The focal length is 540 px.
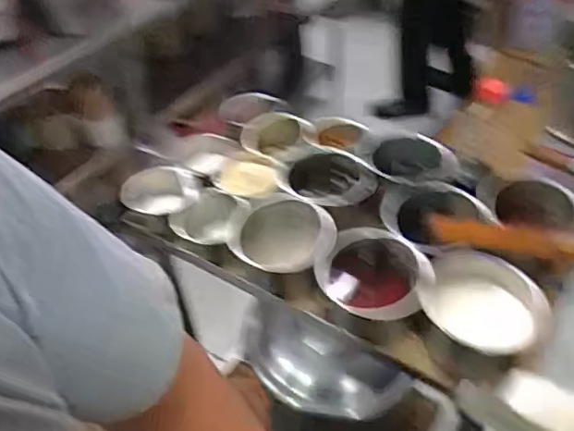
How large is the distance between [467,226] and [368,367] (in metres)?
0.49

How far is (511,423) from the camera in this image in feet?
1.95

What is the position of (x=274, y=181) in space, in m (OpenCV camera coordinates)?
(-0.021, -0.059, 0.944)

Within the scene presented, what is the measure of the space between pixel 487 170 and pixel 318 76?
1583mm

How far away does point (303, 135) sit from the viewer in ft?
3.45

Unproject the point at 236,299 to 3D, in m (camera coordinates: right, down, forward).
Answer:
(-0.098, 0.161, 1.040)

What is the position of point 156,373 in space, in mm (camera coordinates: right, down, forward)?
(-81, 98, 336)

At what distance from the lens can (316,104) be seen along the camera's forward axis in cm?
252.2

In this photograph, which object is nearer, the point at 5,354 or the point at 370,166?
the point at 5,354

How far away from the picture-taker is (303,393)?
1.05 meters

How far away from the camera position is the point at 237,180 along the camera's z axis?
3.151 ft

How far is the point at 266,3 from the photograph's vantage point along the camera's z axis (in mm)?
2243

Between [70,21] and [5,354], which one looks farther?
[70,21]

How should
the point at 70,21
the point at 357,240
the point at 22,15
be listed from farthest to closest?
1. the point at 70,21
2. the point at 22,15
3. the point at 357,240

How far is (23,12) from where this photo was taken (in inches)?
53.22

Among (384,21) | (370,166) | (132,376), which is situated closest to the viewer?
(132,376)

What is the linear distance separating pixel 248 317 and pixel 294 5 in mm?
1566

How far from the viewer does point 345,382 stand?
104.6 cm

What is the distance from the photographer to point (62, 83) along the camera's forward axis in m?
1.45

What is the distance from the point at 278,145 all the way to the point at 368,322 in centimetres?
43.1

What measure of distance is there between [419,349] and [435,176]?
30.3cm

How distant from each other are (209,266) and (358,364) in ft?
1.19

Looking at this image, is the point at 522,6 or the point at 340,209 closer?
the point at 340,209
